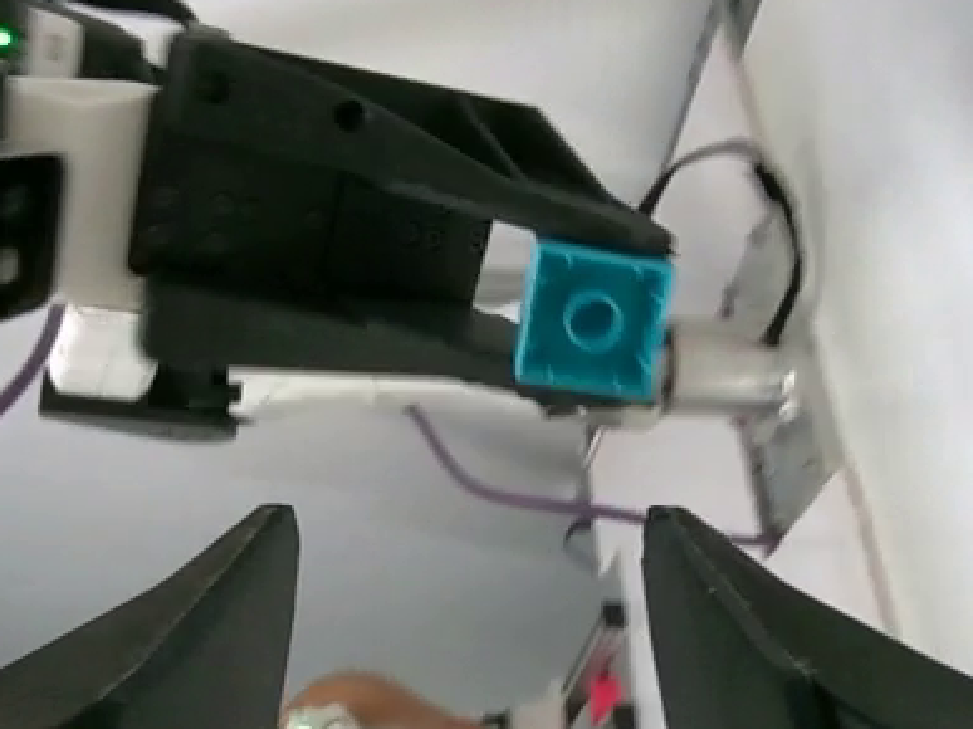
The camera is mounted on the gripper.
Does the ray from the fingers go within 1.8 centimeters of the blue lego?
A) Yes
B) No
B

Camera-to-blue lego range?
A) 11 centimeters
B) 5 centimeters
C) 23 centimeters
C

